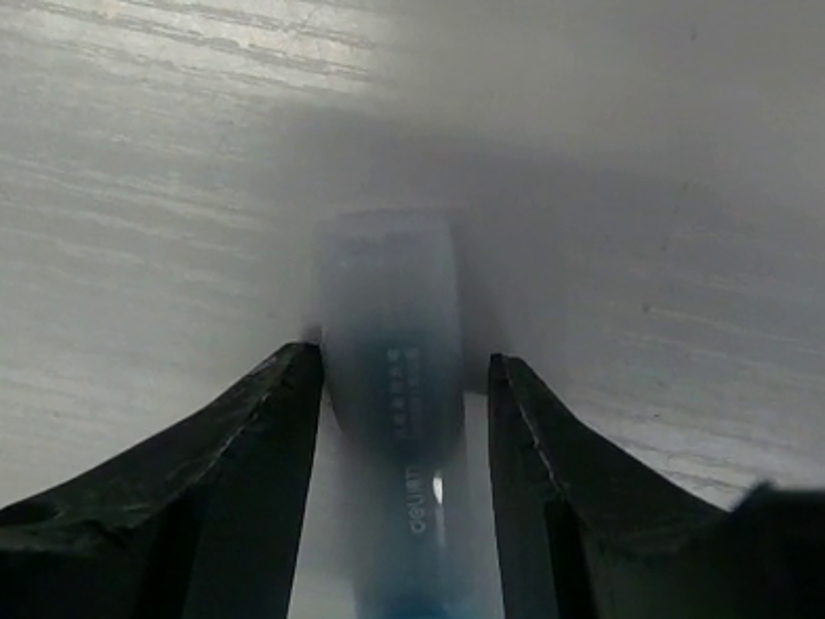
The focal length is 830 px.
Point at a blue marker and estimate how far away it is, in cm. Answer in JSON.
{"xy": [386, 266], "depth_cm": 14.1}
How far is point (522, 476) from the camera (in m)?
0.09
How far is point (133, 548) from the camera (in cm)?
5.9
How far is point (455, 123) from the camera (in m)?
0.14
